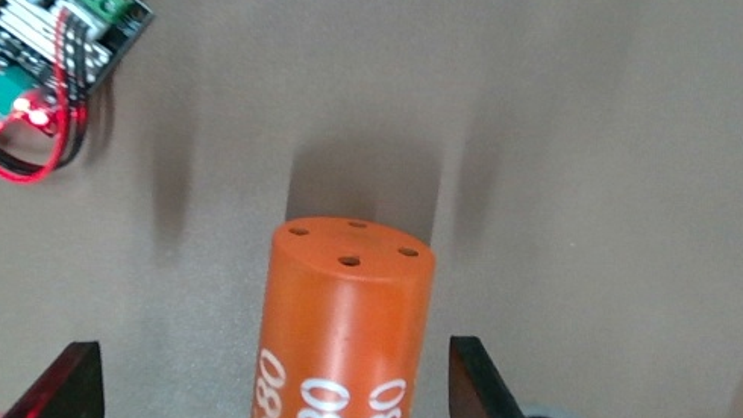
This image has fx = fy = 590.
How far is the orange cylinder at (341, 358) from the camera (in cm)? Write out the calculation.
Real size ≈ 4.2 cm
Edges: (259, 348), (416, 369)
Size in pixels = √((416 − 259)² + (369 − 348)²) = 158 px
Distance from the camera = focal length × real size ÷ size in pixels = 590 × 4.2 ÷ 158 = 15.7 cm
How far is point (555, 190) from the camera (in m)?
0.18
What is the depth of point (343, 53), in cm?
17.4
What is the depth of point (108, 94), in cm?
17.7
